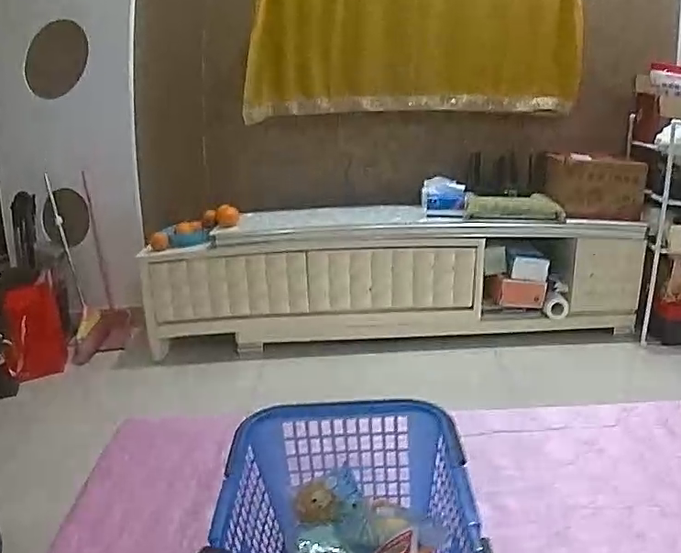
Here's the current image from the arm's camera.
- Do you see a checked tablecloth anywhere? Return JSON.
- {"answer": false}
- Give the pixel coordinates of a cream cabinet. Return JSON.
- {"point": [378, 282]}
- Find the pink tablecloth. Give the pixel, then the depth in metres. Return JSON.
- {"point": [637, 550], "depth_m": 0.42}
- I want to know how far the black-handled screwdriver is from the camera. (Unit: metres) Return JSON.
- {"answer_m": null}
